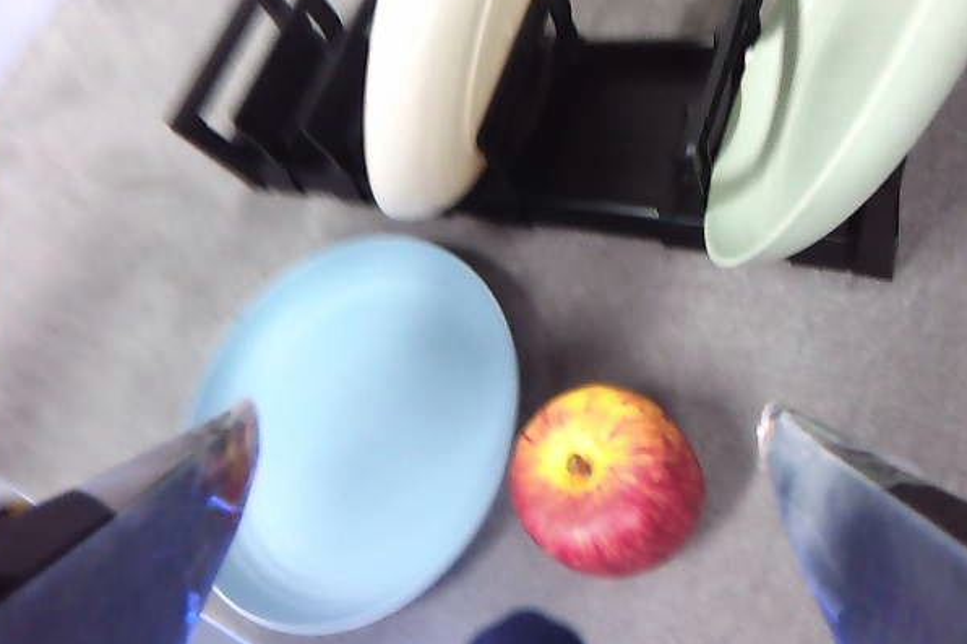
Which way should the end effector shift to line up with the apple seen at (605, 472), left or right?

Easy: right.

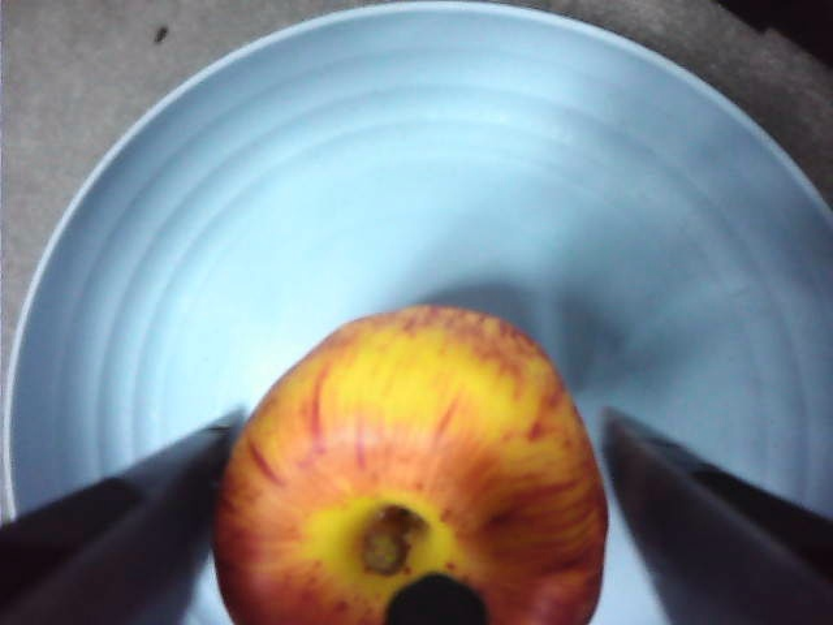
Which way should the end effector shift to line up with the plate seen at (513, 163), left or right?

Easy: right.

